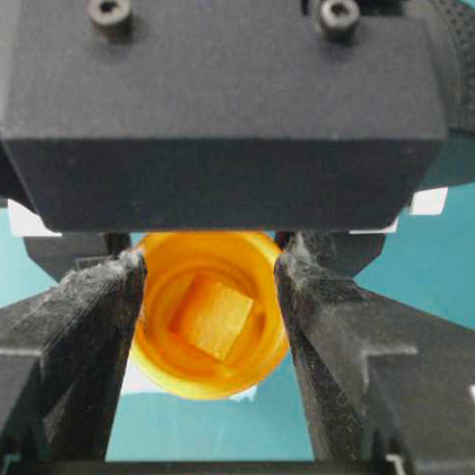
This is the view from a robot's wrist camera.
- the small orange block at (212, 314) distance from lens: 21.9 centimeters.
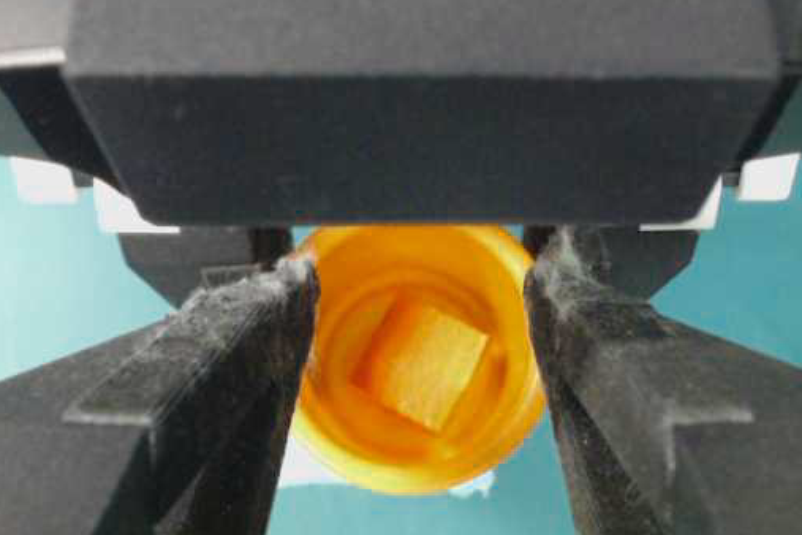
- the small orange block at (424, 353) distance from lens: 21.9 centimeters.
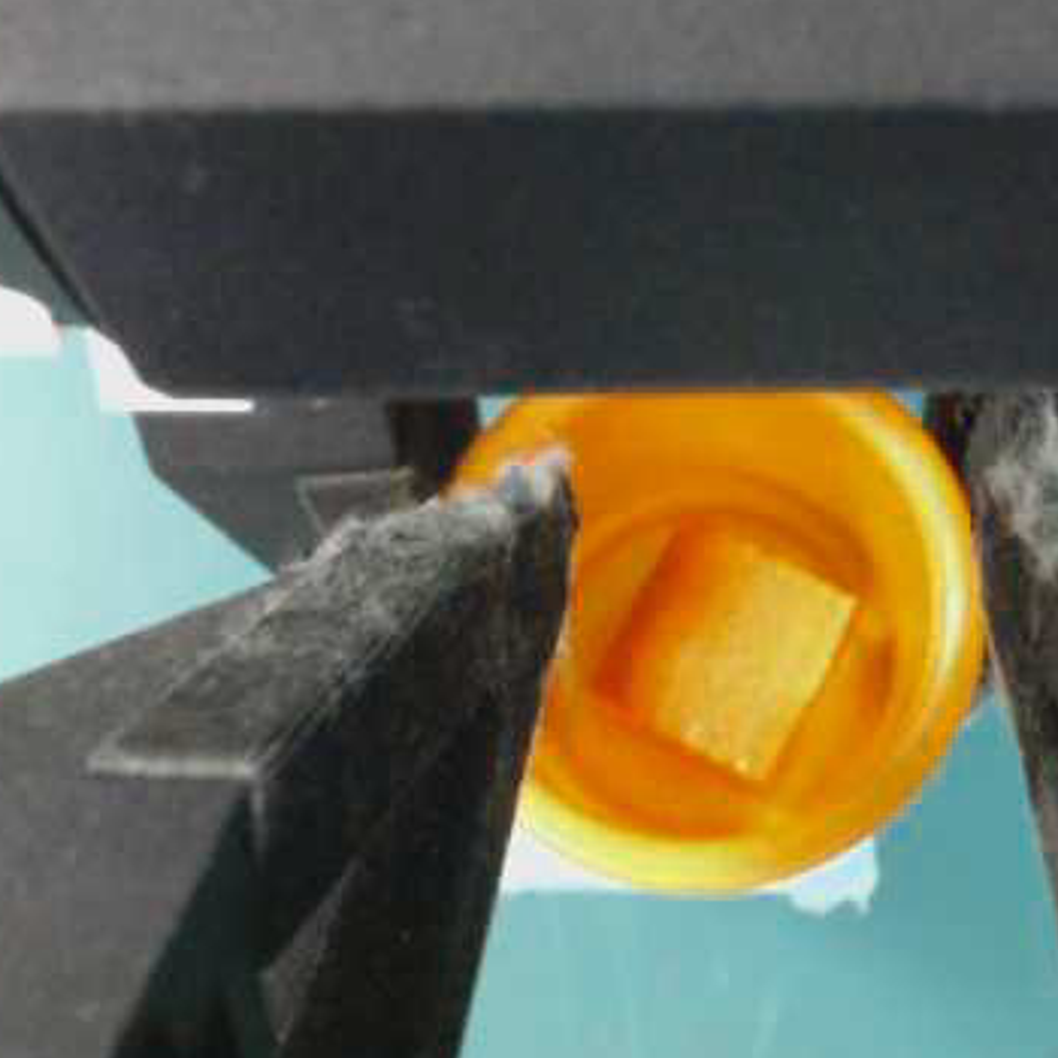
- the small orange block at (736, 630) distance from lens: 22.0 centimeters.
